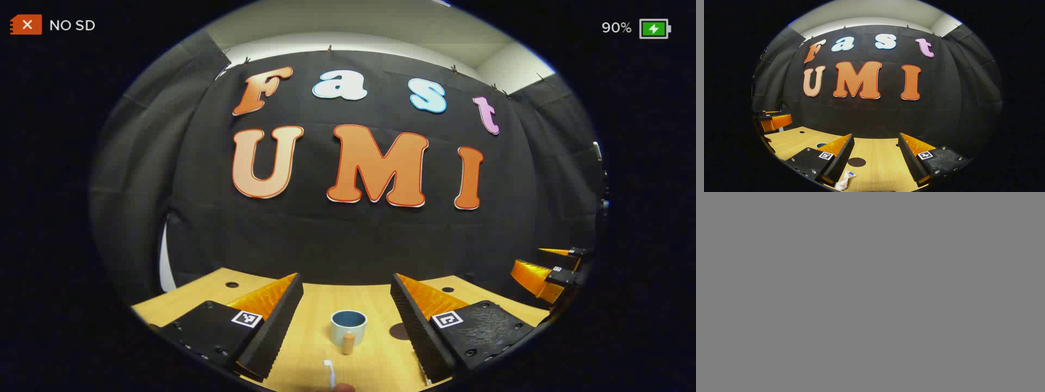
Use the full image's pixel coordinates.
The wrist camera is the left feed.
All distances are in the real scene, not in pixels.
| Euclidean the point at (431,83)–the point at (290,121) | 28 in |
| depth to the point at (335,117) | 26 in |
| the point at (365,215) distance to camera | 27 in |
